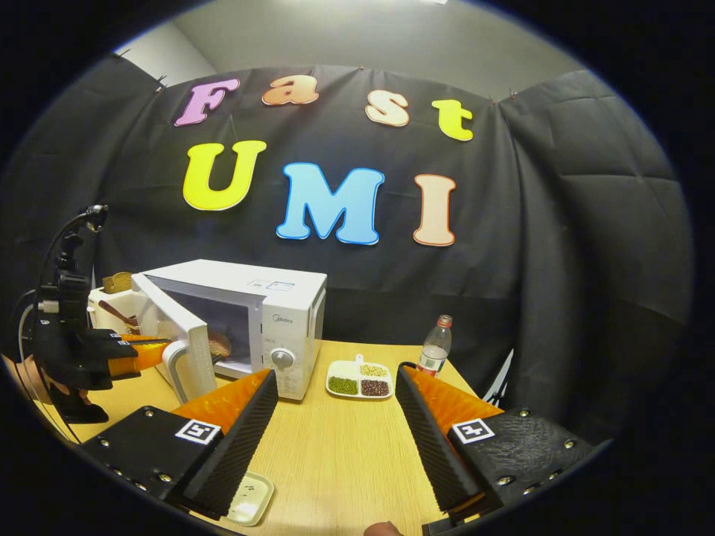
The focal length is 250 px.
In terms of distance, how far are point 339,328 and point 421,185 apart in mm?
649

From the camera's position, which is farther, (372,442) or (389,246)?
(389,246)

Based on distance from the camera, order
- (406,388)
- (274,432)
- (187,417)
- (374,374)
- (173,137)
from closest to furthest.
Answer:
(187,417) < (406,388) < (274,432) < (374,374) < (173,137)

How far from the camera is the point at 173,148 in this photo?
65.6 cm

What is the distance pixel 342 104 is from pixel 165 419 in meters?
1.075

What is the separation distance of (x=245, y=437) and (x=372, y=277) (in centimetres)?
74.3

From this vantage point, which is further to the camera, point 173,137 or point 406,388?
point 173,137

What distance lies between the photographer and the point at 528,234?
2.254 feet

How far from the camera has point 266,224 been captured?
30.11 inches

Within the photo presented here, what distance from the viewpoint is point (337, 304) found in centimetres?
80.6

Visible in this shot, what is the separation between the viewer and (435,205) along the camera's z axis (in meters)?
0.802

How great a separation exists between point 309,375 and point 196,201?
31.04 inches

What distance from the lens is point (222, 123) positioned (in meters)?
0.695

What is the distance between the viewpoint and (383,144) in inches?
30.56

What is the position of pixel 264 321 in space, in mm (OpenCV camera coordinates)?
(-152, 101, 363)

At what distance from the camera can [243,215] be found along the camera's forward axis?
75.4cm

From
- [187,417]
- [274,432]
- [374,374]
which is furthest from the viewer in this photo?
[374,374]

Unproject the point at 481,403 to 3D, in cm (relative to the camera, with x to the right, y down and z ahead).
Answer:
(6.5, 7.6, 9.1)

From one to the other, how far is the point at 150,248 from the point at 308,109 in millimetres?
899

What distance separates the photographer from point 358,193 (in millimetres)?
780

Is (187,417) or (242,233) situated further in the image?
(242,233)

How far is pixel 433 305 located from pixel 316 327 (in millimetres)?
492

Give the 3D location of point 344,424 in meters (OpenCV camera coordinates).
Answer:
(-0.016, 0.319, 0.344)
